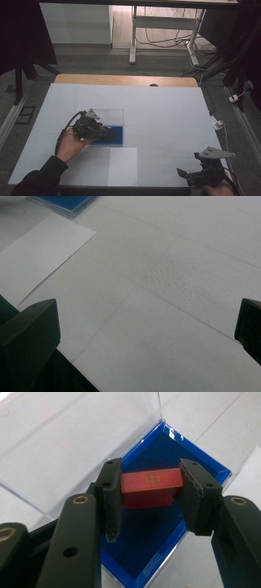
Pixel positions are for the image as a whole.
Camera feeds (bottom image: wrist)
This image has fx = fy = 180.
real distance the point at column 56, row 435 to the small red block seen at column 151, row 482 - 133 mm
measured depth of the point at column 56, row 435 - 185 mm
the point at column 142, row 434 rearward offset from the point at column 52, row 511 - 28 mm
